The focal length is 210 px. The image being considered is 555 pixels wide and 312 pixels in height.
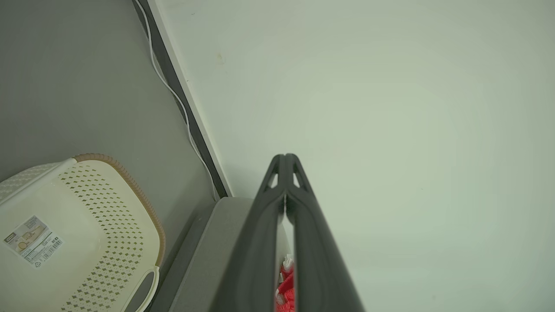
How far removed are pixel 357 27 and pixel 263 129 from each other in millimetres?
364

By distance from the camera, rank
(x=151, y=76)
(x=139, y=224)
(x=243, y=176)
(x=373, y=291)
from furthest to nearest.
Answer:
(x=373, y=291) > (x=243, y=176) > (x=151, y=76) > (x=139, y=224)

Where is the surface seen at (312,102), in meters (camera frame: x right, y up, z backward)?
(0.097, 0.133, -0.577)

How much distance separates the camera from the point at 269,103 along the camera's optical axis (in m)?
0.604

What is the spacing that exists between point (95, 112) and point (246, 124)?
0.368 m

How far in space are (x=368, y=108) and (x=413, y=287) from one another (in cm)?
88.1

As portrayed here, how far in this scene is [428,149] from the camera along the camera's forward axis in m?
0.609

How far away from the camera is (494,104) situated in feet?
1.629

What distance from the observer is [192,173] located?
2.366 ft

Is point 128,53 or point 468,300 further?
point 468,300

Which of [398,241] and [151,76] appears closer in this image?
[151,76]

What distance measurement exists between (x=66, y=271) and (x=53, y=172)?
265 millimetres

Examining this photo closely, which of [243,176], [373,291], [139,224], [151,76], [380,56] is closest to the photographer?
[139,224]

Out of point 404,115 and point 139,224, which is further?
point 404,115

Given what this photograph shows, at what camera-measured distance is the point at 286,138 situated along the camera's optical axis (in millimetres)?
669

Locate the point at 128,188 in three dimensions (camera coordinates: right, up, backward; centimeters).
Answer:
(-24.9, -6.4, -35.1)

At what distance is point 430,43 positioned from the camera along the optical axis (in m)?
0.442

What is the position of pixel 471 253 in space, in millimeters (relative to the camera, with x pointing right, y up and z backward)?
(803, -425, -834)

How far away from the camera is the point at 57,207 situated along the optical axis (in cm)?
35.2

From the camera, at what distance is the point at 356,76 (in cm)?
51.6

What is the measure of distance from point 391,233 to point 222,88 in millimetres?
867

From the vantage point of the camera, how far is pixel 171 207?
0.624 meters

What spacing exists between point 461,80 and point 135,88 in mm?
782
